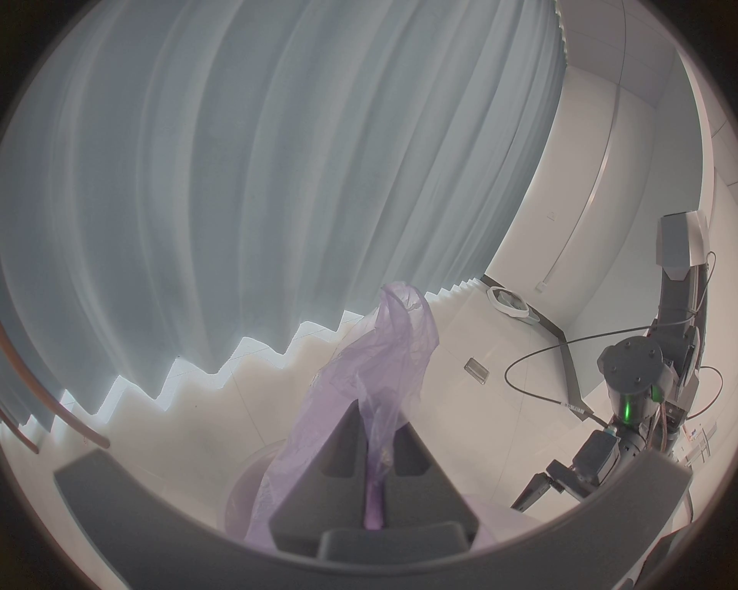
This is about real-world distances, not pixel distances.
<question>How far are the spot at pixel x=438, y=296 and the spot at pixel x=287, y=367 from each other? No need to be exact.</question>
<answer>~1.02 metres</answer>
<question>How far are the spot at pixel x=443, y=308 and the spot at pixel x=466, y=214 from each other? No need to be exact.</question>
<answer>~0.56 metres</answer>
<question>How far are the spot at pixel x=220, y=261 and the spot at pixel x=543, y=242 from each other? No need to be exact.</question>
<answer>~2.10 metres</answer>
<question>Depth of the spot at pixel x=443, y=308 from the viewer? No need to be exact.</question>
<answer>It's roughly 1.17 metres from the lens.</answer>
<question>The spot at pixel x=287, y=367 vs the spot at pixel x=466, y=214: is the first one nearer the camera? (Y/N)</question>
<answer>Y</answer>
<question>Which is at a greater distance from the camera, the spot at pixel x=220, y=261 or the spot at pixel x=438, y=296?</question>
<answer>That would be the spot at pixel x=438, y=296.</answer>
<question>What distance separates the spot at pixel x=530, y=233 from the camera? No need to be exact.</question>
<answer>Around 1.40 metres.</answer>
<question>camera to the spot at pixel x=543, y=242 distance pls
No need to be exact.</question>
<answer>The spot at pixel x=543, y=242 sits about 1.35 metres away.</answer>
